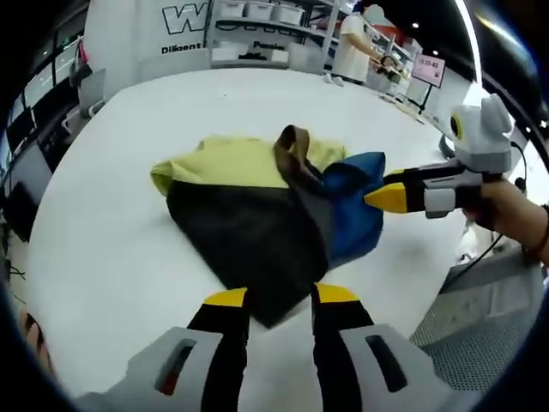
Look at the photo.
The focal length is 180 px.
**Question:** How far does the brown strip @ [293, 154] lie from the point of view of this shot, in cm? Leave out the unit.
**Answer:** 17.3

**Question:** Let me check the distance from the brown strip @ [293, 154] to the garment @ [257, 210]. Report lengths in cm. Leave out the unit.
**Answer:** 6.7

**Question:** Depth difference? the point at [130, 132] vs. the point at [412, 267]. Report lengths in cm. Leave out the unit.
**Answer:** 8.6

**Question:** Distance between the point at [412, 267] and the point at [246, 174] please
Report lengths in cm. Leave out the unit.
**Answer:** 21.7

